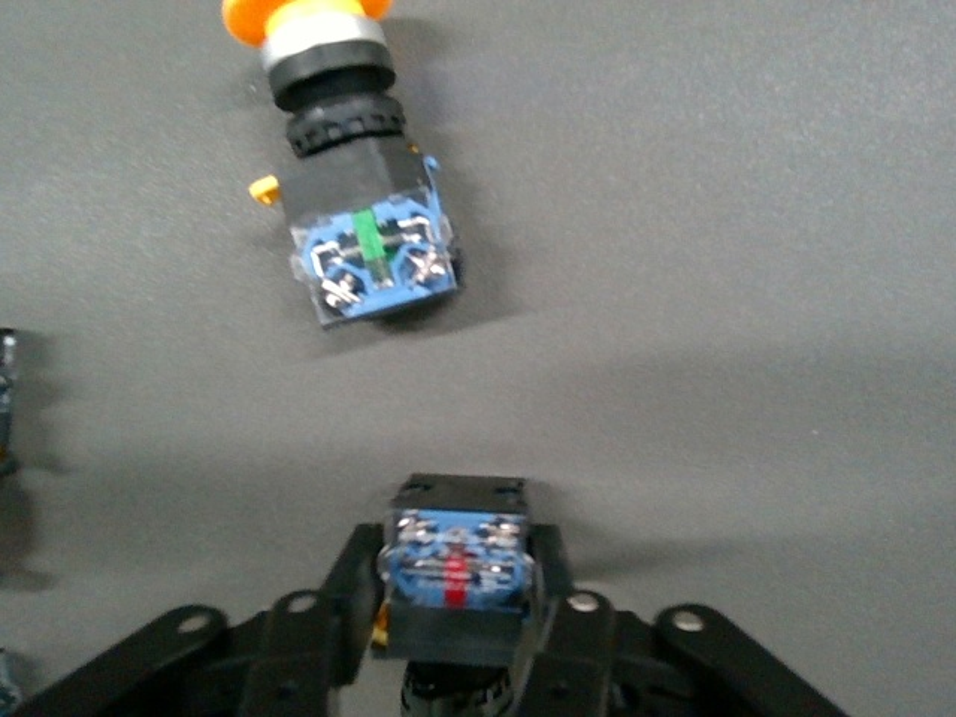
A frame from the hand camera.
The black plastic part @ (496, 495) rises 2 cm from the work surface.
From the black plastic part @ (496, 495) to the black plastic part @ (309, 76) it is 11 cm.
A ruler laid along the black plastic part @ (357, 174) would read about 3 cm.
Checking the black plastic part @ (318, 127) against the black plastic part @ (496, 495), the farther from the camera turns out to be the black plastic part @ (496, 495).
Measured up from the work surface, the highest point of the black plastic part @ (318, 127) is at 3 cm.
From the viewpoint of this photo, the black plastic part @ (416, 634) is 14 cm away.
